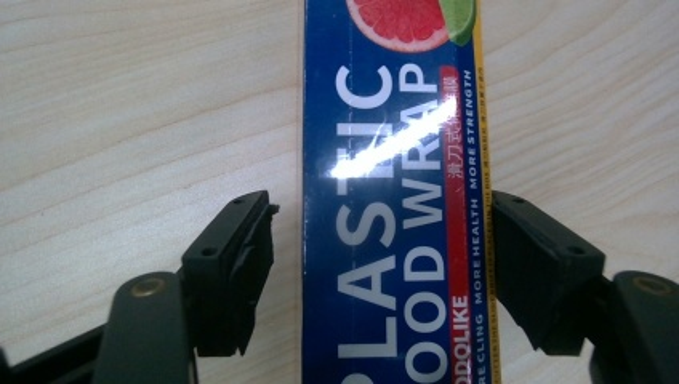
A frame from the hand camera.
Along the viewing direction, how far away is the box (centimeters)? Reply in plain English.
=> I'd estimate 8.2 centimeters.
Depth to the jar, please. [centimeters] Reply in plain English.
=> The camera can't see the jar from here.
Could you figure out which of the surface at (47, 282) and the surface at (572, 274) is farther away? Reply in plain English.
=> The more distant is the surface at (47, 282).
